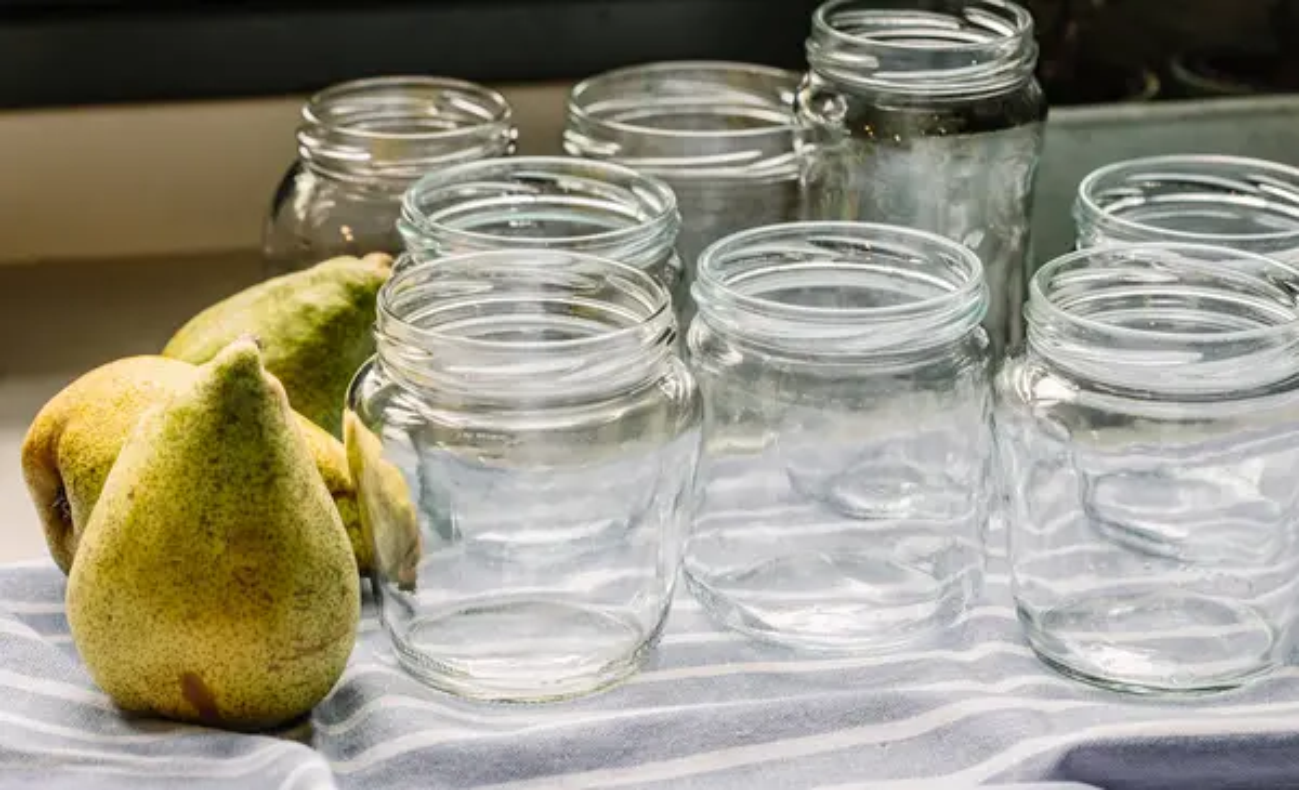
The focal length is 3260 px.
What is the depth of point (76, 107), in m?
1.00
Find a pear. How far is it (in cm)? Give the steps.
Pixel: (215, 561)
Edge pixels: (211, 721), (232, 345)
Size in pixels = sqrt((232 - 211)**2 + (721 - 345)**2) = 377 px
Actual size ~ 8.6 cm
Depth = focal length * actual size / size in pixels = 3260 * 8.6 / 377 = 74.4 cm
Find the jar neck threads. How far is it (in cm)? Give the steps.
Pixel: (525, 327)
Edge pixels: (377, 325), (674, 327)
Size in pixels = sqrt((674 - 377)**2 + (327 - 325)**2) = 297 px
Actual size ~ 7.2 cm
Depth = focal length * actual size / size in pixels = 3260 * 7.2 / 297 = 79.0 cm
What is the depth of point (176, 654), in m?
0.74
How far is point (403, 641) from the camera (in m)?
0.79
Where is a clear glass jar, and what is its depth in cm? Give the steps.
Pixel: (522, 470)
Edge pixels: (522, 700), (527, 249)
Size in pixels = sqrt((527 - 522)**2 + (700 - 249)**2) = 451 px
Actual size ~ 11.0 cm
Depth = focal length * actual size / size in pixels = 3260 * 11.0 / 451 = 79.5 cm
